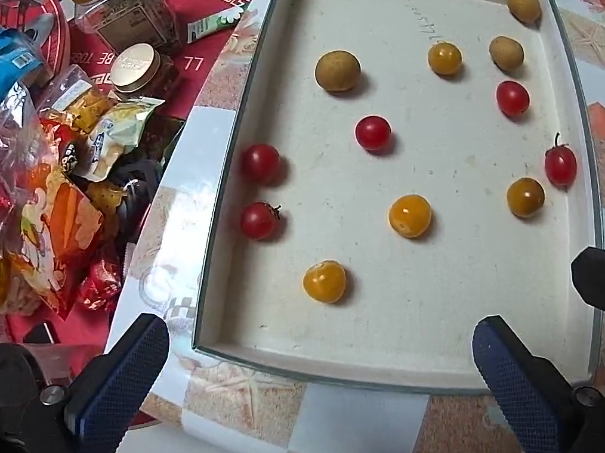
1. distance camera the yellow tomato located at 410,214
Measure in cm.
The yellow tomato located at 410,214 sits about 18.5 cm away.
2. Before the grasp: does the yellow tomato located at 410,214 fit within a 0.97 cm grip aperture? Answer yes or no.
No.
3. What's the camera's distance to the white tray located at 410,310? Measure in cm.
About 18.9 cm from the camera.
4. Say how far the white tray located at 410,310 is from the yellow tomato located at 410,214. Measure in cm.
It comes to 5.2 cm.
